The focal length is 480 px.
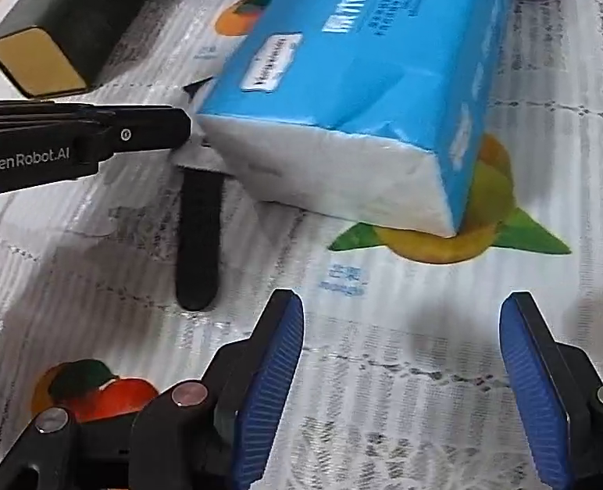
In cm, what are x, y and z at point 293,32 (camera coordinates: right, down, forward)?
(-0.5, -7.4, 15.9)

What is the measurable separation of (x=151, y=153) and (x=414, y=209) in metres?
0.145

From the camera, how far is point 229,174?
0.215 meters

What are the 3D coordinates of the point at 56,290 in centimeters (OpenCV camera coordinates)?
(-12.3, 2.6, 21.8)

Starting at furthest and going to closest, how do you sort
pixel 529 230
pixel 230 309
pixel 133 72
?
pixel 133 72 > pixel 230 309 > pixel 529 230

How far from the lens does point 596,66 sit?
18.0 cm

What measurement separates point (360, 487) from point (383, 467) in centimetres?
1.0

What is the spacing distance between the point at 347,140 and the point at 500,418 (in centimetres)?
9.9

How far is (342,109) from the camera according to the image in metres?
0.139

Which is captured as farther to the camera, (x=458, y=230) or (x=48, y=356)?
(x=48, y=356)

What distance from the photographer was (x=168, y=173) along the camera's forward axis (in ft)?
0.748

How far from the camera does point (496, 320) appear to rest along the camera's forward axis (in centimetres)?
15.1

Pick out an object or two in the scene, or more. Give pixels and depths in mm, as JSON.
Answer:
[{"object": "tissue pack", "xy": [382, 55], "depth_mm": 142}]

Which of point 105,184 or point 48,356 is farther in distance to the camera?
point 105,184

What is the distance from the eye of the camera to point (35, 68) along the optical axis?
0.278 meters

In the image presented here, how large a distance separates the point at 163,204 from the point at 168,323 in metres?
0.059

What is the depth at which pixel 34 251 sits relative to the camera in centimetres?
23.5

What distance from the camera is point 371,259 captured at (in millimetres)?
175
